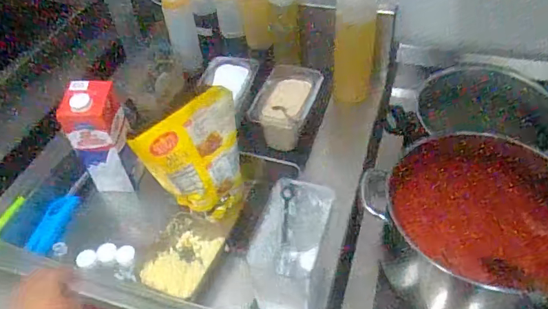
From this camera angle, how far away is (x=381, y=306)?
739mm

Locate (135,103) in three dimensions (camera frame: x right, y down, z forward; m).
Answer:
(-0.287, -0.105, 0.951)

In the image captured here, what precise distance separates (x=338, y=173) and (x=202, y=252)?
358 mm

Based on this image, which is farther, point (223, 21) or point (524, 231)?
point (223, 21)

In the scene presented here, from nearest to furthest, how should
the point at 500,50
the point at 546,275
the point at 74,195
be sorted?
the point at 546,275 < the point at 74,195 < the point at 500,50

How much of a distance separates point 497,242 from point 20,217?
0.759 metres

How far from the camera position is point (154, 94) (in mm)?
956

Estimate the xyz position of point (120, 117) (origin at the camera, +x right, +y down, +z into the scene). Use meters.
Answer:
(-0.250, -0.060, 0.745)

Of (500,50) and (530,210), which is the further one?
(500,50)

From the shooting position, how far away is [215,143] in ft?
2.224

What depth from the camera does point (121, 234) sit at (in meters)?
0.851

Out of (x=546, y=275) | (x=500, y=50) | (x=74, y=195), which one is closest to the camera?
(x=546, y=275)

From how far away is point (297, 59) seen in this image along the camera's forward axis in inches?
35.46

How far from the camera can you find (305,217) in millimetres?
641

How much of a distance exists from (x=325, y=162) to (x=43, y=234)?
53.4 cm

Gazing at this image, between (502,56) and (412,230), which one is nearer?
(412,230)

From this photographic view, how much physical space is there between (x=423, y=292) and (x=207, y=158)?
15.47 inches

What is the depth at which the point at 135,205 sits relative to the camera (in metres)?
0.873

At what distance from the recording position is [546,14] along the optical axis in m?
0.857

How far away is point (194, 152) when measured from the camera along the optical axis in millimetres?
660

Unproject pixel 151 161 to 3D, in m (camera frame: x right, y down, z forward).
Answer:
(-0.167, 0.010, 0.622)

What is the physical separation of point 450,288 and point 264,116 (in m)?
0.417

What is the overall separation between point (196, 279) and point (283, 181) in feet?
0.651
